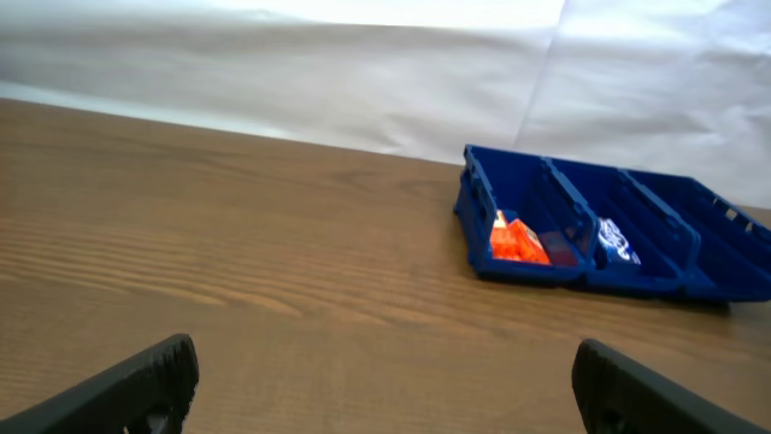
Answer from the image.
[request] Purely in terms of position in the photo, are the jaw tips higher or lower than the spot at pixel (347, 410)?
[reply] Higher.
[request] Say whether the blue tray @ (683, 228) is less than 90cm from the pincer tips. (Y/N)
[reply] Y.
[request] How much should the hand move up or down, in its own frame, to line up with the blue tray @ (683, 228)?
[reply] Down 9.9cm.
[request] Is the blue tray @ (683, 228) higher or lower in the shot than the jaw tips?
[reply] Higher.
